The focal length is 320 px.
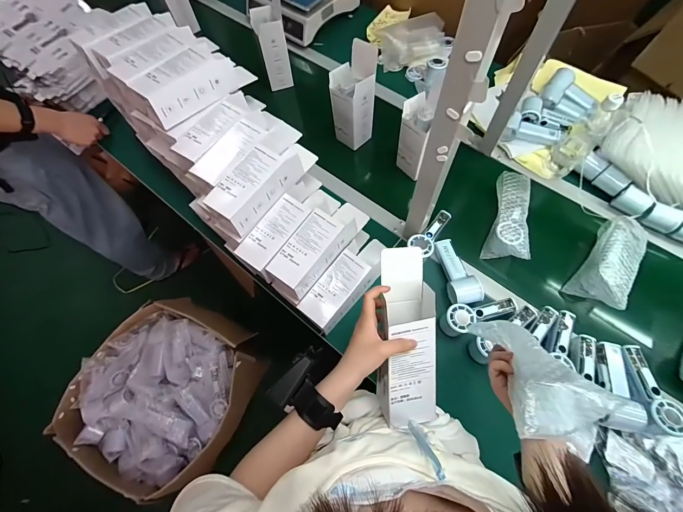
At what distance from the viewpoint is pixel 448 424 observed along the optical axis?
0.495 meters

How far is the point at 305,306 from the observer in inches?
25.42

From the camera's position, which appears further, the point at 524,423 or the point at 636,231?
the point at 636,231

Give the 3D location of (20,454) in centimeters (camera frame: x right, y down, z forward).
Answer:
(-141.5, 87.6, 141.7)

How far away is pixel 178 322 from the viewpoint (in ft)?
3.498

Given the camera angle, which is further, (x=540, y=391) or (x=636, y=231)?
(x=636, y=231)

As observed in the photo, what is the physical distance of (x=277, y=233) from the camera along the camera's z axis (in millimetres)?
637

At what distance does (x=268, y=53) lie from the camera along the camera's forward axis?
900mm

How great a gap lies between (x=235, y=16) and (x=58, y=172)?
0.870 metres

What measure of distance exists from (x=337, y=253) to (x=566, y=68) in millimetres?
805

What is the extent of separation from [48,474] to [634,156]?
2405 millimetres

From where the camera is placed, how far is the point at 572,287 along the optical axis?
0.695m

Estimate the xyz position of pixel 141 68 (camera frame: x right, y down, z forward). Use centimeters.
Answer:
(-39.7, -37.2, 64.0)

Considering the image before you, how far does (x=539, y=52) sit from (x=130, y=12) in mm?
878

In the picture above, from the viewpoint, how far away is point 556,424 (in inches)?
13.32

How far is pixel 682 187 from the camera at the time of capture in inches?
26.28

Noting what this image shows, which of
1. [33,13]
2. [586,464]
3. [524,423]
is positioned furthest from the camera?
[33,13]

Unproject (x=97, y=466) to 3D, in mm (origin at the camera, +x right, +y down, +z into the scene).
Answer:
(-718, 620, 947)

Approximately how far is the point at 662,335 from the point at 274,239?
0.935 meters

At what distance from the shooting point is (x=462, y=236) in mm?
1026

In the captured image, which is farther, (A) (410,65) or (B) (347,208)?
(A) (410,65)

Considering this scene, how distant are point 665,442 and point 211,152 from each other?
0.968 meters

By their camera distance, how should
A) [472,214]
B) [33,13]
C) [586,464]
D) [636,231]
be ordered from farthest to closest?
[33,13] → [472,214] → [636,231] → [586,464]
